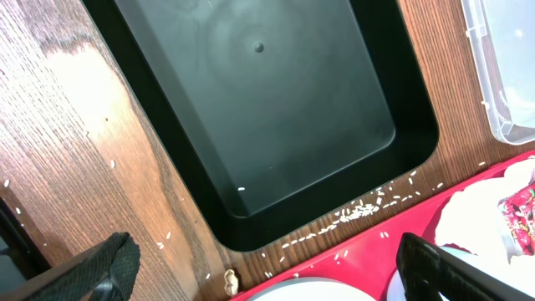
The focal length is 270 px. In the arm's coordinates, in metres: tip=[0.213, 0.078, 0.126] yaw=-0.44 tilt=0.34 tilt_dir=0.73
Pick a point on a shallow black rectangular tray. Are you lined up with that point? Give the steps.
Shallow black rectangular tray: pixel (277, 84)
Where the gripper would land: (243, 168)
Offset right in the picture ≈ 0.028 m
Offset up in the picture ≈ 0.070 m
Picture right, in the arm's axes = (cos(yaw), sin(yaw)) = (cos(-0.44), sin(-0.44)) = (0.905, -0.426)
Picture up, in the arm's axes = (-sin(yaw), cos(yaw)) = (0.426, 0.905)
Move = offset right × picture right + offset up × picture up = 0.028 × (0.905, -0.426) + 0.070 × (0.426, 0.905) = (0.055, 0.051) m
New position = tip + move = (0.213, 0.078) + (0.055, 0.051) = (0.268, 0.129) m
Distance to move = √(0.055² + 0.051²) = 0.075 m
Lined up (within 0.02 m)? 0.075 ≥ 0.02, so no
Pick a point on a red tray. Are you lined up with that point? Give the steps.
Red tray: pixel (364, 270)
Where the gripper would land: (243, 168)
Offset right in the picture ≈ 0.118 m
Offset up in the picture ≈ -0.103 m
Picture right, in the arm's axes = (cos(yaw), sin(yaw)) = (cos(-0.44), sin(-0.44)) = (0.905, -0.426)
Picture up, in the arm's axes = (-sin(yaw), cos(yaw)) = (0.426, 0.905)
Move = offset right × picture right + offset up × picture up = 0.118 × (0.905, -0.426) + (-0.103) × (0.426, 0.905) = (0.063, -0.143) m
New position = tip + move = (0.213, 0.078) + (0.063, -0.143) = (0.276, -0.065) m
Distance to move = √(0.063² + (-0.143)²) = 0.156 m
Lined up (within 0.02 m)? 0.156 ≥ 0.02, so no
